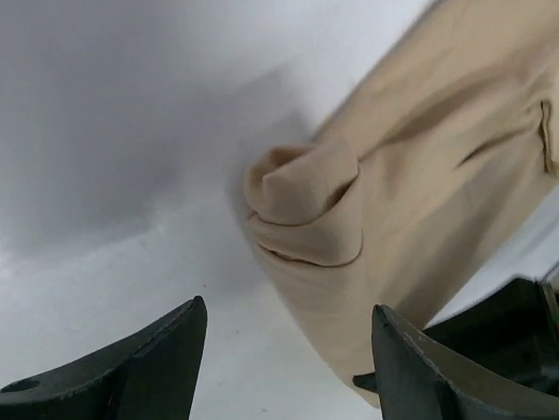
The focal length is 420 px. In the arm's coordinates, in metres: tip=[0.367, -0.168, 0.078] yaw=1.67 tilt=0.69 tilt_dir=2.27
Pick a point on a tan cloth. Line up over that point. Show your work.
Tan cloth: pixel (499, 92)
Where the gripper would land: (213, 240)
Error right in the picture ≈ 0.176 m
Error up in the picture ≈ 0.055 m
Picture right, in the arm's axes = (cos(yaw), sin(yaw)) = (cos(1.67), sin(1.67)) = (-0.099, 0.995)
Picture up, in the arm's axes = (-sin(yaw), cos(yaw)) = (-0.995, -0.099)
Move = error right × picture right + error up × picture up = 0.176 × (-0.099, 0.995) + 0.055 × (-0.995, -0.099) = (-0.072, 0.170) m
New position = tip + move = (0.367, -0.168) + (-0.072, 0.170) = (0.295, 0.002) m
Distance to move = √((-0.072)² + 0.170²) = 0.185 m
Lined up to begin with (within 0.02 m)? 0.185 ≥ 0.02, so no
